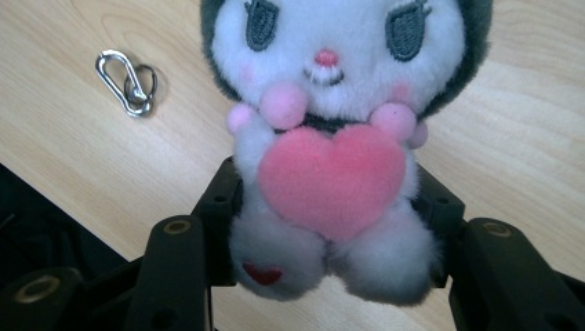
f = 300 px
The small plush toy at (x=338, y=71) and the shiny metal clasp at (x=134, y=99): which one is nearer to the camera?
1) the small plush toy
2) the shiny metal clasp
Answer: 1
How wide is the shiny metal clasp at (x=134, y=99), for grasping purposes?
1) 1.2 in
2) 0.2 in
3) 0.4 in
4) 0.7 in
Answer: 1
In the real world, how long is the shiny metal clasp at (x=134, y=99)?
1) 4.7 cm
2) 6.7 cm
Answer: 1
